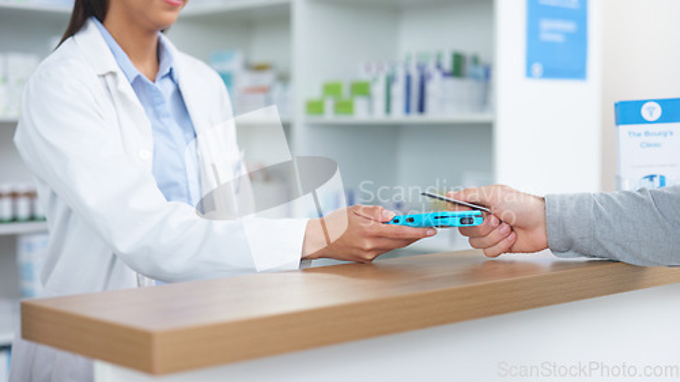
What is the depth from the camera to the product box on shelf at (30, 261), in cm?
346.8
